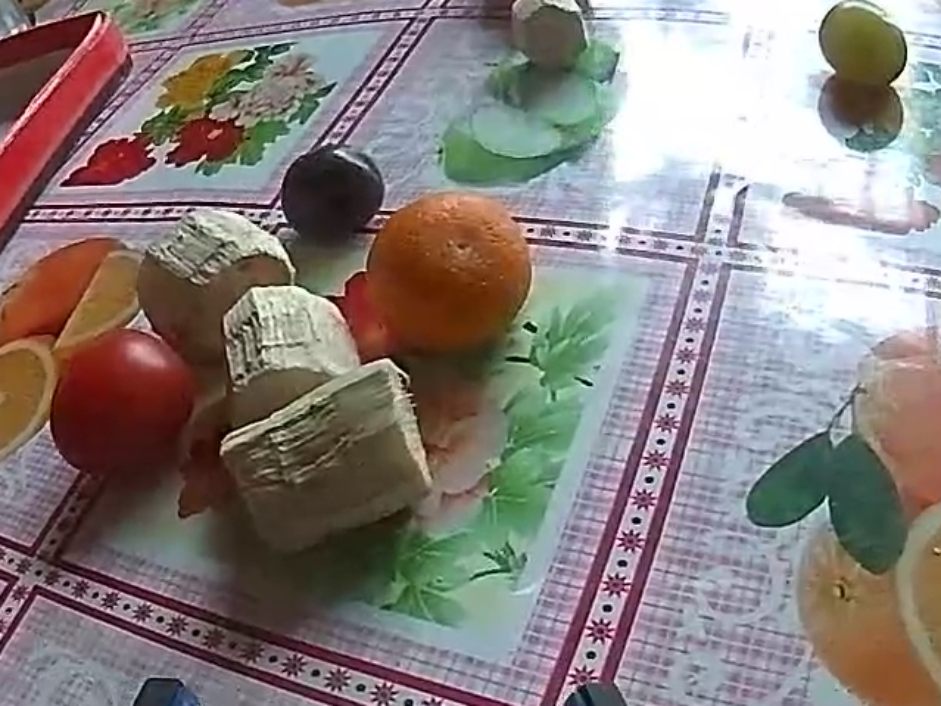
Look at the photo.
With 12 o'clock as straight ahead, which is closer to the direction of the small lime near [862, 42] for a viewer in front of the camera looking back at it: 3 o'clock or 9 o'clock?
1) 3 o'clock
2) 9 o'clock
=> 2
When shrinking the frame from the left edge only, which survives the crop longest, the orange near [452, 254] or the small lime near [862, 42]?
1) the small lime
2) the orange
=> 1
If your eyes travel up the frame, which of the small lime near [862, 42] or the orange near [452, 254] is the final one they meet?
1) the small lime
2) the orange
=> 1
